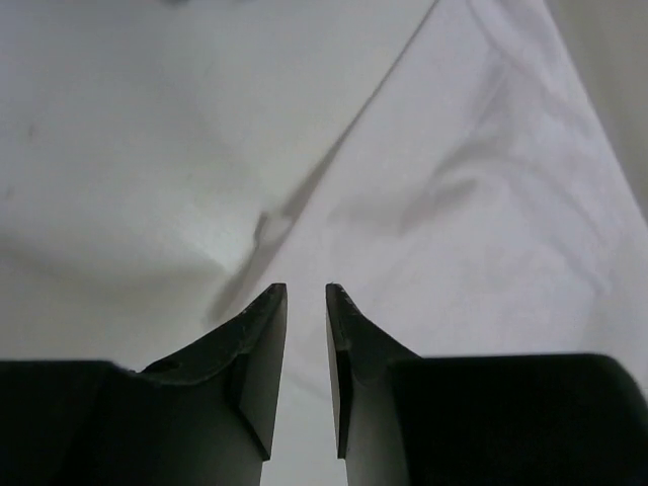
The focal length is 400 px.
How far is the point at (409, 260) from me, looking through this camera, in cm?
26.2 centimeters
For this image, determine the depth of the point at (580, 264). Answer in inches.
15.8 inches
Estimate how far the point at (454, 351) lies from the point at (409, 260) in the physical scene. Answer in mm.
86 millimeters
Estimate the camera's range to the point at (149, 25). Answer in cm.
16.8 centimeters
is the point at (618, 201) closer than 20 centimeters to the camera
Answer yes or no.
no
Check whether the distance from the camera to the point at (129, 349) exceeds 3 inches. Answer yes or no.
yes
